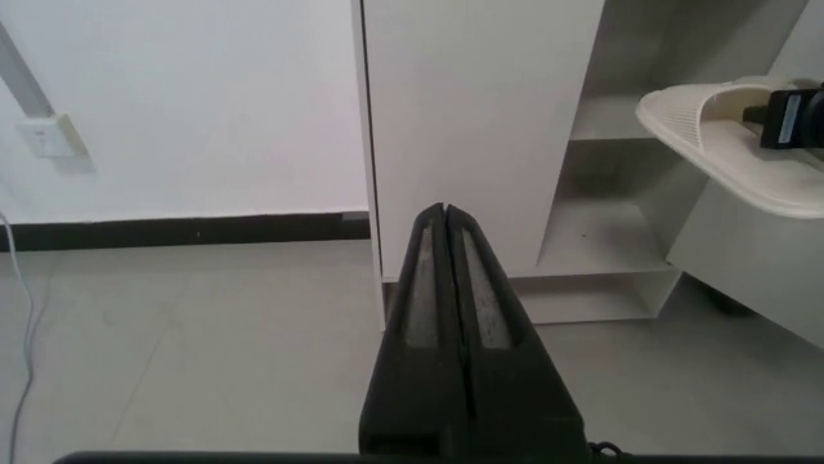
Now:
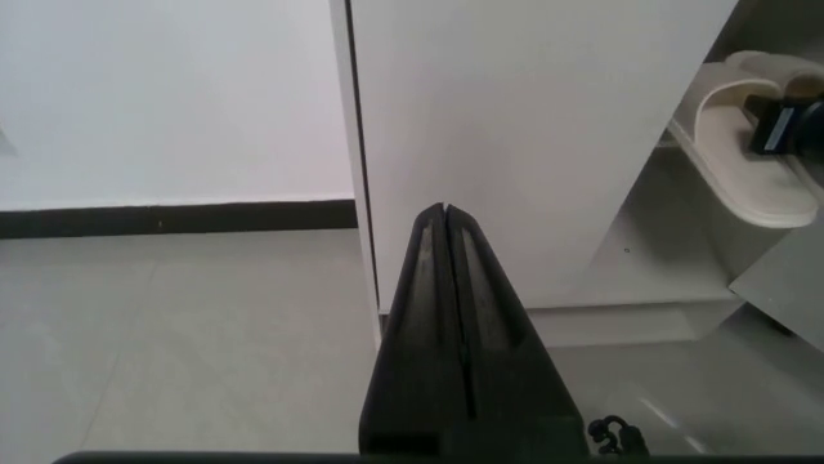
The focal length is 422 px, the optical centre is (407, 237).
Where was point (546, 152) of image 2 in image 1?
[500, 134]
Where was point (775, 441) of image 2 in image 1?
[720, 393]
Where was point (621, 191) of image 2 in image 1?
[557, 165]
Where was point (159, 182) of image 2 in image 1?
[202, 196]
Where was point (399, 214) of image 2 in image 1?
[401, 185]
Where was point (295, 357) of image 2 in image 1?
[313, 336]
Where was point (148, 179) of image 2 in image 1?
[194, 194]
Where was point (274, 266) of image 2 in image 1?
[294, 266]
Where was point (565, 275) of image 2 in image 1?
[529, 243]
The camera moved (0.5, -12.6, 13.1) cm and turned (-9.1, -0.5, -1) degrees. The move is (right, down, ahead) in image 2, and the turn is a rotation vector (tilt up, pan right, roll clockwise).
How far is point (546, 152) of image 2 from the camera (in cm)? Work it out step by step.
In image 1: (500, 134)
Lens distortion: small
With the camera's turn undone = (500, 134) rotated by (9.1, 0.5, 1) degrees = (511, 61)
Parallax in y = 61 - 152 = -91 px
Pixels from centre = 61 - 237 = -176 px
Depth = (focal length * move down - pixels from centre * move ahead) / parallax = (422 * (-12.6) - (-176) * 13.1) / (-91) = (-5317.2 - (-2305.6)) / (-91) = -3011.6 / (-91) = 33.1 cm
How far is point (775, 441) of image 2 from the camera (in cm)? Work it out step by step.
In image 1: (720, 393)
Lens distortion: too large to triangulate
Estimated depth: about 56.1 cm
